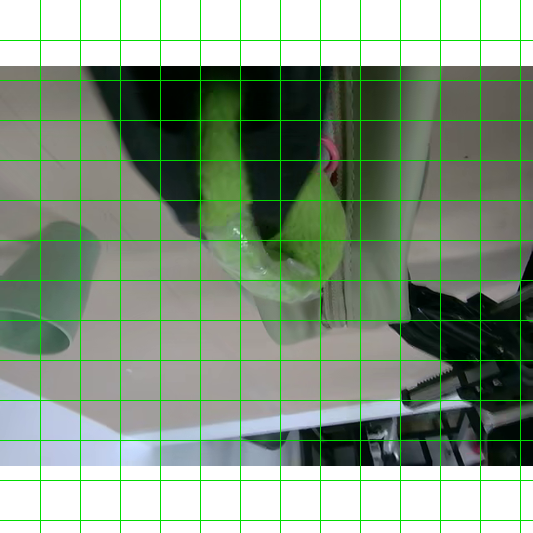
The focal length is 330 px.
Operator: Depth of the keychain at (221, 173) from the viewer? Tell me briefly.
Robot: Somewhere near 5.9 centimeters.
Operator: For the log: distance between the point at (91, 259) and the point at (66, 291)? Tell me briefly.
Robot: Approximately 4.6 centimeters.
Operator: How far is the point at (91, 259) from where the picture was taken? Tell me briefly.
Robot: Roughly 29.9 centimeters from the viewpoint.
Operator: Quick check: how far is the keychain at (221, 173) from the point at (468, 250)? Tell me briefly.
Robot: Close to 34.8 centimeters.
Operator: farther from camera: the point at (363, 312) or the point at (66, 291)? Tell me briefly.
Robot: It would be the point at (66, 291).
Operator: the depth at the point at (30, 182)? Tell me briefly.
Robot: 26.7 centimeters.
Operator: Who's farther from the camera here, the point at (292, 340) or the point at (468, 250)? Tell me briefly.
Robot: The point at (468, 250) is deeper.
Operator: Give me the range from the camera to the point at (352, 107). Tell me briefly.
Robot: The camera is 9.7 centimeters from the point at (352, 107).
